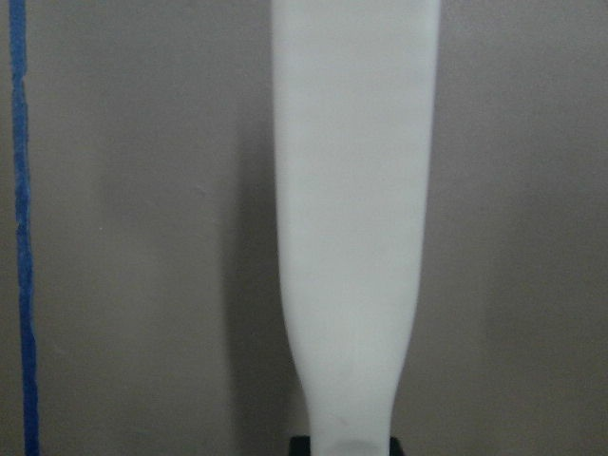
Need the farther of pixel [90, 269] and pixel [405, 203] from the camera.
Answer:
Pixel [90, 269] is more distant.
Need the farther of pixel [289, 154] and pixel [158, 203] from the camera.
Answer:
Pixel [158, 203] is more distant.
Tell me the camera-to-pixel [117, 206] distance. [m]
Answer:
The camera is 0.263 m from pixel [117, 206].
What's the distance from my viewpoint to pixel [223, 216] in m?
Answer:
0.261 m, roughly.
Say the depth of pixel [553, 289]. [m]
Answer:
Close to 0.259 m.
